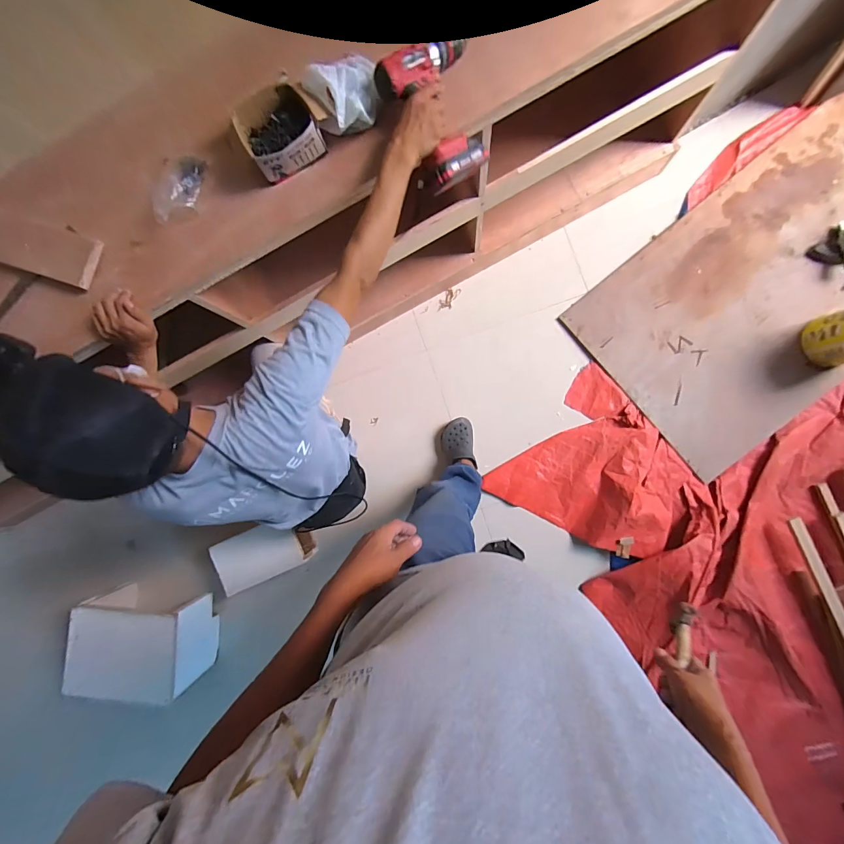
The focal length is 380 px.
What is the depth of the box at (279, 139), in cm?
71.5
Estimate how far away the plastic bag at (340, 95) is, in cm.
67.8
